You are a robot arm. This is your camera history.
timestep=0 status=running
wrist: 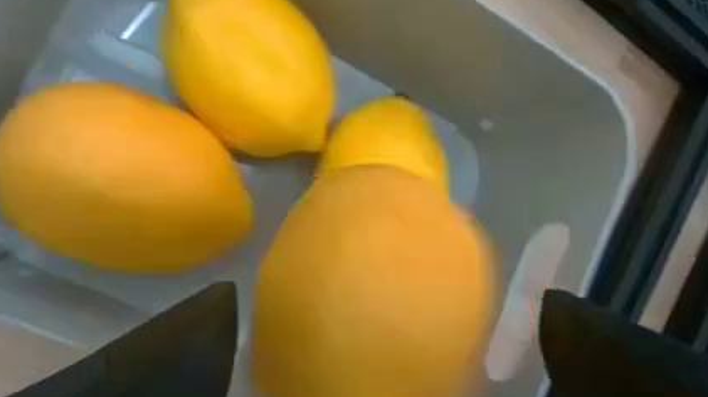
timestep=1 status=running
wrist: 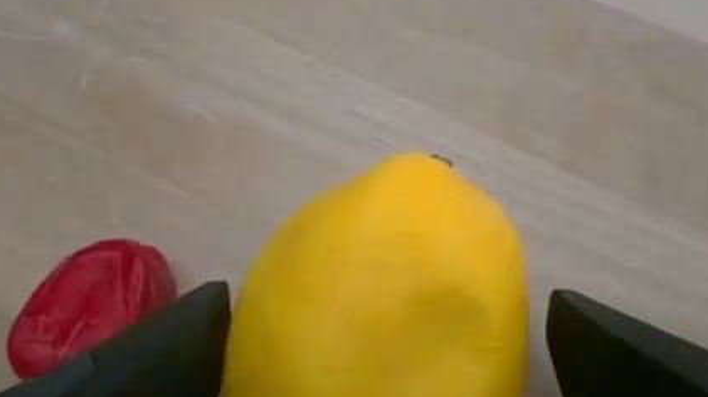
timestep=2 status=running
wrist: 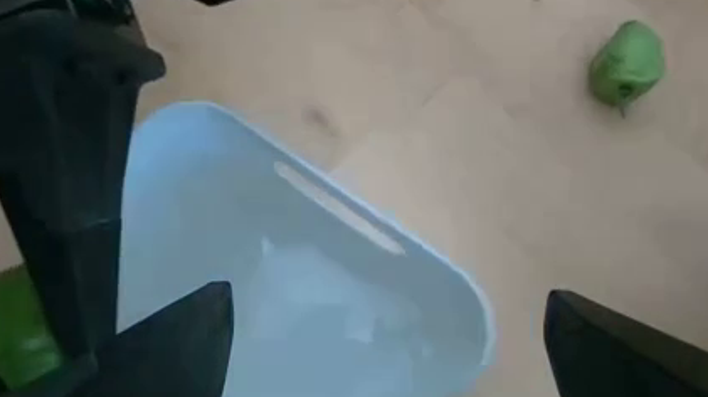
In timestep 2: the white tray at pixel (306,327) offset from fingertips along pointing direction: 121 mm
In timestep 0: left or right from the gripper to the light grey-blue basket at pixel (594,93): right
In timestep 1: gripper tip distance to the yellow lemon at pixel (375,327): 28 mm
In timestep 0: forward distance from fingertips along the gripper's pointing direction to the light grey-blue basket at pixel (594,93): 82 mm
